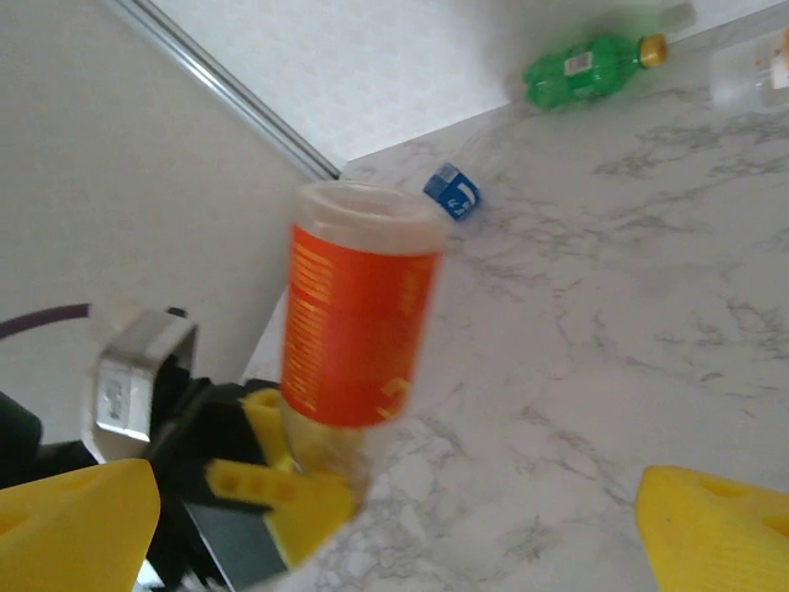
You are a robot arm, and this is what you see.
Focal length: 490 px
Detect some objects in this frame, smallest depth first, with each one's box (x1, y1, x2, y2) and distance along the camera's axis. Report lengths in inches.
1. clear plastic bottle: [710, 28, 789, 115]; 15.4 in
2. green plastic bottle: [523, 35, 667, 110]; 20.6 in
3. clear plastic bottle: [408, 132, 517, 239]; 23.2 in

